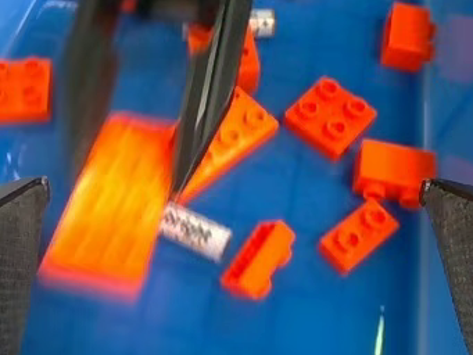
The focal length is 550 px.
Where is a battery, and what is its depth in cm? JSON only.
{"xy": [194, 230], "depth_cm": 21.0}
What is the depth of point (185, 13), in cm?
19.2
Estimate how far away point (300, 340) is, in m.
0.20
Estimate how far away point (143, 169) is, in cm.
18.4
